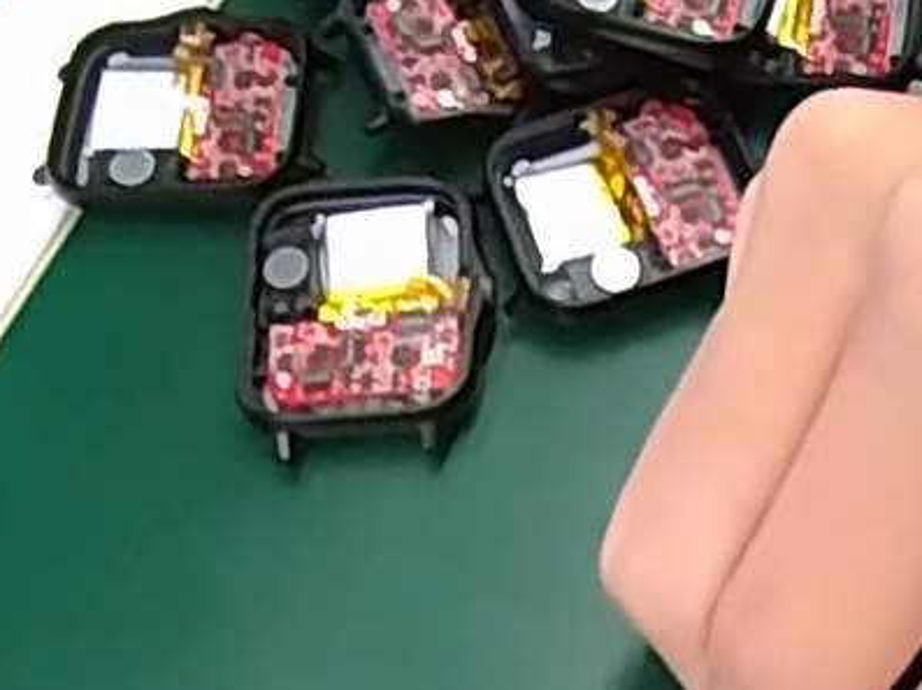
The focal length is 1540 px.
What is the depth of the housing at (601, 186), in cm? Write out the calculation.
Opposite edges: (504, 234), (742, 149)
True size ≈ 4.2 cm
Size in pixels = sqrt((742 - 504)^2 + (234 - 149)^2) = 253 px
Depth = focal length * true size / size in pixels = 1540 * 4.2 / 253 = 25.6 cm
